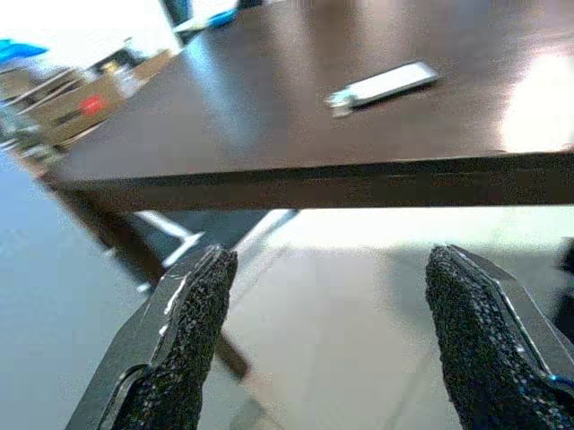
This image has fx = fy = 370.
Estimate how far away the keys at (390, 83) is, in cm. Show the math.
Actual size ≈ 11.1 cm
Edges: (330, 106), (432, 68)
Apparent size = sqrt((432 - 330)^2 + (106 - 68)^2) = 109 px
Distance = focal length * actual size / apparent size = 370 * 11.1 / 109 = 37.7 cm
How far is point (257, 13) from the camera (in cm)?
89.9
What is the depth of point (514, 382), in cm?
6.6
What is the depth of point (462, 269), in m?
0.092
